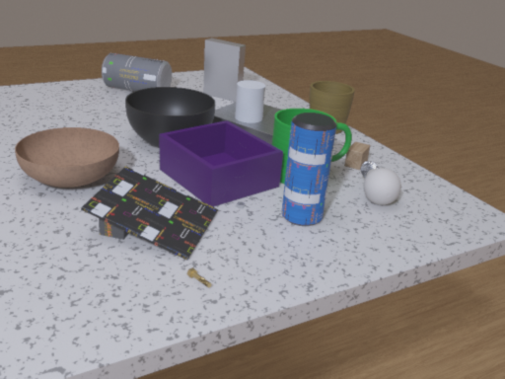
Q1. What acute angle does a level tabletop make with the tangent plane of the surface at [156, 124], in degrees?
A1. About 84°

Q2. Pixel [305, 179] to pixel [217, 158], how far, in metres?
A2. About 0.216 meters

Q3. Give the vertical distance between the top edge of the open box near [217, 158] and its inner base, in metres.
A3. About 0.048 meters

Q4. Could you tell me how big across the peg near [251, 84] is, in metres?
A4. About 0.046 meters

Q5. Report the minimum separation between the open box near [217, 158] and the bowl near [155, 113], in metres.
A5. About 0.010 meters

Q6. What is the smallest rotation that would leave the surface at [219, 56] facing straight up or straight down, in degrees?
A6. About 90°

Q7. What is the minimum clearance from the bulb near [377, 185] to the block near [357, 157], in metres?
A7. About 0.045 meters

